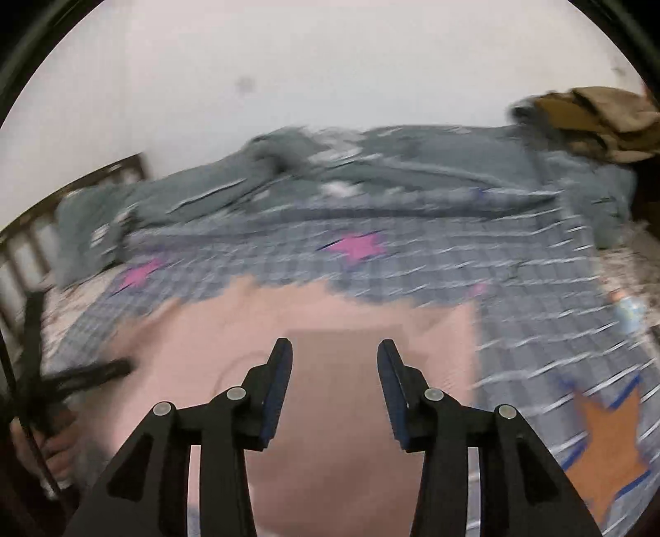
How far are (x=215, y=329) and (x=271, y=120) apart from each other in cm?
80.4

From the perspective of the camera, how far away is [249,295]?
1.053 feet

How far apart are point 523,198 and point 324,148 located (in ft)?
1.464

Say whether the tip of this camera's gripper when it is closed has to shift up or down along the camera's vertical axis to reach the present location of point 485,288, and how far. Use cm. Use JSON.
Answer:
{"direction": "up", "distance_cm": 2.7}

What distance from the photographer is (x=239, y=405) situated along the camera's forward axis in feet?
0.229

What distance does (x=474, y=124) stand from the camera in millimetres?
622

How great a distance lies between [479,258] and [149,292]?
21.99 inches

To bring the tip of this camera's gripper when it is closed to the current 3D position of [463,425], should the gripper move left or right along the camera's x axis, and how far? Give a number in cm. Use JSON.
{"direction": "right", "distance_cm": 3.6}

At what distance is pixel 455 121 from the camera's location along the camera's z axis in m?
0.635

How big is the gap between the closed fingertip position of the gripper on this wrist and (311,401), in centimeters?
8.2

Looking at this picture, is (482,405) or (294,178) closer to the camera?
(482,405)

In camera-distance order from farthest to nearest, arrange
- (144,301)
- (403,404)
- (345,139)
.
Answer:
(345,139) → (144,301) → (403,404)

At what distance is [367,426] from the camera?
16.0 centimetres

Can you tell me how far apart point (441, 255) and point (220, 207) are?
0.464 m

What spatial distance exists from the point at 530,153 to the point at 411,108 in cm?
42.6

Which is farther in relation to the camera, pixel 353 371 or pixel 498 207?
pixel 498 207

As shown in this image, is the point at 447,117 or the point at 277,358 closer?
the point at 277,358

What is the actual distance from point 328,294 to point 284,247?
17.4 cm

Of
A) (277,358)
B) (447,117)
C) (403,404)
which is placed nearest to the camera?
(403,404)

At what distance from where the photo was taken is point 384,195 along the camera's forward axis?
43.1 cm

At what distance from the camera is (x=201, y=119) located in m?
0.771

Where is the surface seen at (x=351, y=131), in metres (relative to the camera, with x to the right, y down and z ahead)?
(0.040, -0.379, 0.568)

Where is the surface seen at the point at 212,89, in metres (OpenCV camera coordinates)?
(-0.479, -0.746, 0.691)

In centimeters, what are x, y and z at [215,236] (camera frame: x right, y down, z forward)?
(-25.3, -9.3, 48.8)

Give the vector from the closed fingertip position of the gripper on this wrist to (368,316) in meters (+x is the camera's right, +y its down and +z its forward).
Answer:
(0.033, 0.000, 0.132)

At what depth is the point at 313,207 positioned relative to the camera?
1.499 ft

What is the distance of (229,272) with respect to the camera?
40.4cm
